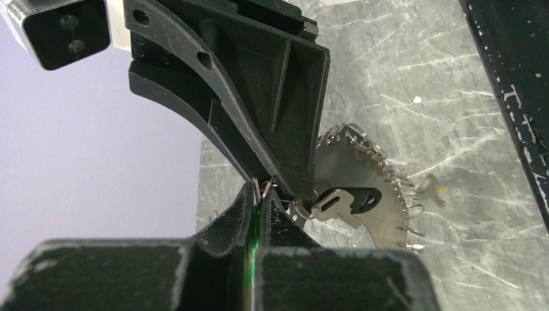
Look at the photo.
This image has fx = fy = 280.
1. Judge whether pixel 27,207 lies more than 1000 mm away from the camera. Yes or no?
No
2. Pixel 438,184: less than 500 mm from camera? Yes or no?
Yes
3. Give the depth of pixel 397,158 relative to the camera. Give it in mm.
Around 349 mm
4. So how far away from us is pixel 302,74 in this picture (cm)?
Around 15.1 cm
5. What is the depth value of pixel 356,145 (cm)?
Around 15.1 cm
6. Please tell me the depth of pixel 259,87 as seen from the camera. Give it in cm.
Around 13.9 cm
